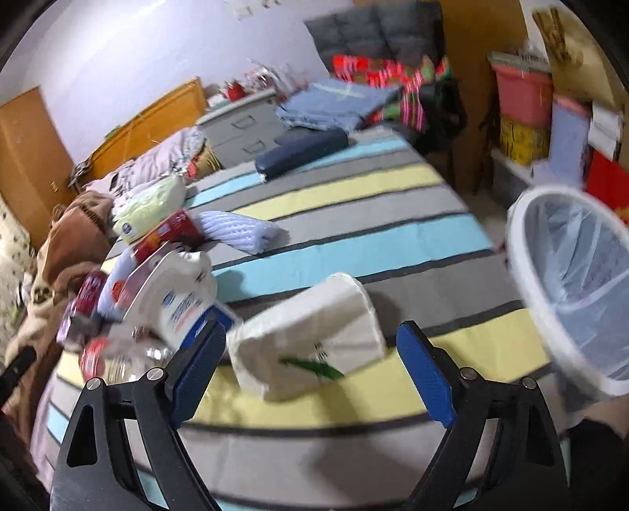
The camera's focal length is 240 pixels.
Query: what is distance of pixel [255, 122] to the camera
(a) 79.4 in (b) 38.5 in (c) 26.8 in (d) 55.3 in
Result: b
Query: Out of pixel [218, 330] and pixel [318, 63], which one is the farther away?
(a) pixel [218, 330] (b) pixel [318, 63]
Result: b
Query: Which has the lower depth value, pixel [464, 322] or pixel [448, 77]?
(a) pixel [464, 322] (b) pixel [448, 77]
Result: a
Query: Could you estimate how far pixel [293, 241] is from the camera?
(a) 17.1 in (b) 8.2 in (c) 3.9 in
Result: b
